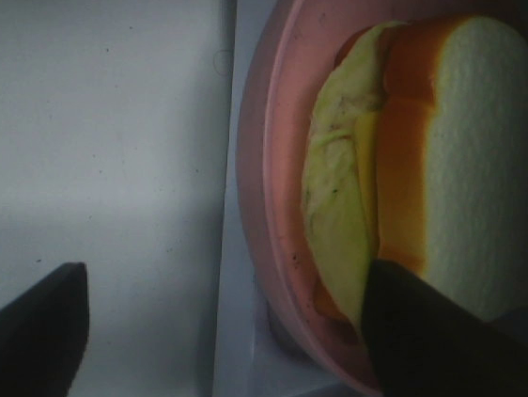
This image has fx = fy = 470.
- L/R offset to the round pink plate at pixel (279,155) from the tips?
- Right 2.4 cm
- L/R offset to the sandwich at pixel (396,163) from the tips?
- Right 7.4 cm
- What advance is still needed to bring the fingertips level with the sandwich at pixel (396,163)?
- 8.5 cm
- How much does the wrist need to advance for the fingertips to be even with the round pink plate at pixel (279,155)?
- 8.9 cm
